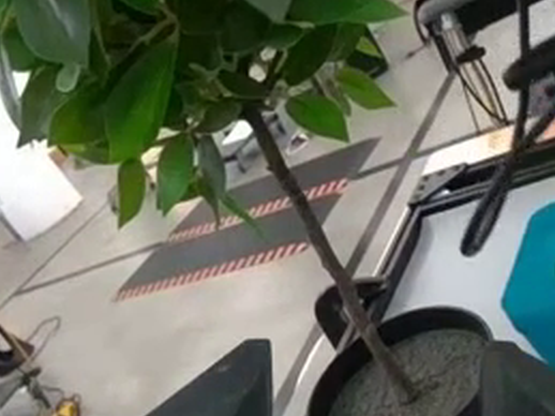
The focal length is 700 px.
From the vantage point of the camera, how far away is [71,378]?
3.340 metres

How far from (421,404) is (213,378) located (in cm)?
31.8

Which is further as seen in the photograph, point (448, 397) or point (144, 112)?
point (448, 397)

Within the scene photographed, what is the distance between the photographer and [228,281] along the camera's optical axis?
10.706ft

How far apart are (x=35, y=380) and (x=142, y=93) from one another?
3452 mm

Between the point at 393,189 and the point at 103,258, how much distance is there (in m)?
2.409

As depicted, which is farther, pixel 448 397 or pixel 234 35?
pixel 448 397

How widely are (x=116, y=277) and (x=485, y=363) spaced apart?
4301 mm

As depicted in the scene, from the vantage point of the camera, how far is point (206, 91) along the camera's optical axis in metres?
0.278

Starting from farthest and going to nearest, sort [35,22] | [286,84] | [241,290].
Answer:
[241,290]
[286,84]
[35,22]

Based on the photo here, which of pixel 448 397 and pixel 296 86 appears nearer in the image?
pixel 296 86

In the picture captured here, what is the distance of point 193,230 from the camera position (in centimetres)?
419.9

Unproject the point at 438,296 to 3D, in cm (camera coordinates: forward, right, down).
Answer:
(61.4, 14.5, 8.0)

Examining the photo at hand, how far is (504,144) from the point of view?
0.775 m

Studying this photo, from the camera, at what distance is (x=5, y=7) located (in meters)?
0.239

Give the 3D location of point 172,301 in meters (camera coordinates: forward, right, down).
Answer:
(3.461, -0.516, 0.466)

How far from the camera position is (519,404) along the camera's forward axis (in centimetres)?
8.4

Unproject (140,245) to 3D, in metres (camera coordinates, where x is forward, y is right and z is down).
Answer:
(4.529, -0.877, 0.247)

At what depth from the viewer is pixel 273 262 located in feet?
10.386

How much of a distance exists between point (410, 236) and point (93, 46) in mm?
527

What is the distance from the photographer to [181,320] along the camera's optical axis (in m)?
3.208

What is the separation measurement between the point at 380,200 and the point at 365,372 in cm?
267.1

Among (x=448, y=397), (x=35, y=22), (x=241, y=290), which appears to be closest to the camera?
(x=35, y=22)
